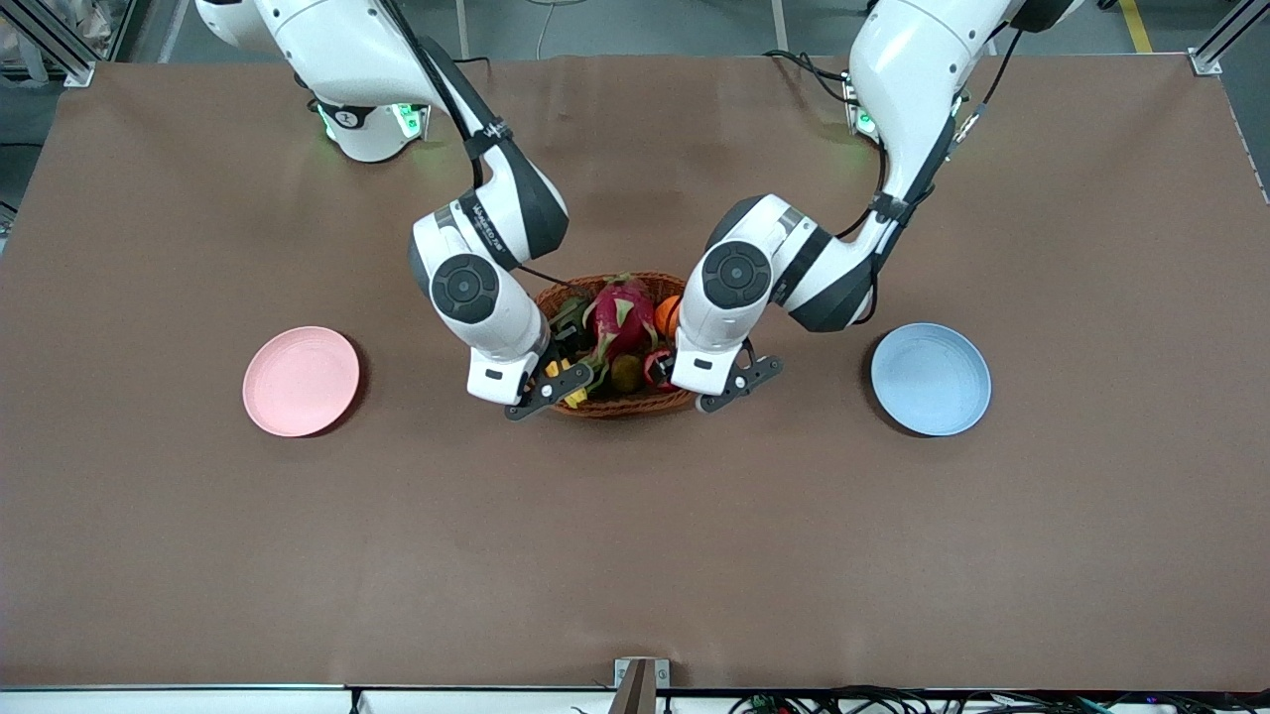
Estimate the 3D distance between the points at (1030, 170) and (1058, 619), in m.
0.817
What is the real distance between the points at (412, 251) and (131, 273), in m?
0.870
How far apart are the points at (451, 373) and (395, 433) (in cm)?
13.7
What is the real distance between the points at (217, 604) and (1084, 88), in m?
1.844
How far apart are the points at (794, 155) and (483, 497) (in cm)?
86.7
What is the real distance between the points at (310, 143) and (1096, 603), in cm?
159.5
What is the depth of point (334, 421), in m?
1.106
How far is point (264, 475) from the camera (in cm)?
107.4
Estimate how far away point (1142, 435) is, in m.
1.077
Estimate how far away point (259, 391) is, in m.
1.117
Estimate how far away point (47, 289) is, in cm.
120.6
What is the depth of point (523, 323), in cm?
70.4
